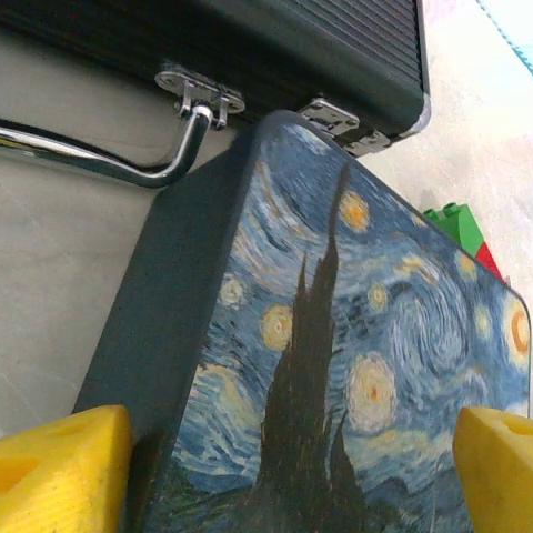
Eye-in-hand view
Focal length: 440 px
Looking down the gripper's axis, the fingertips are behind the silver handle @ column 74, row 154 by 81 millimetres.
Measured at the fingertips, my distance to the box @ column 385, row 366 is 48 millimetres.
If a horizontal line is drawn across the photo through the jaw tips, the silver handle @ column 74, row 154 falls above it.
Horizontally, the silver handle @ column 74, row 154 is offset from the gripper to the left.
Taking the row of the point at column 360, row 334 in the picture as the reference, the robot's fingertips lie below it.
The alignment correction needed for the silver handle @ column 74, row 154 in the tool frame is 74 millimetres to the left and 42 millimetres up.
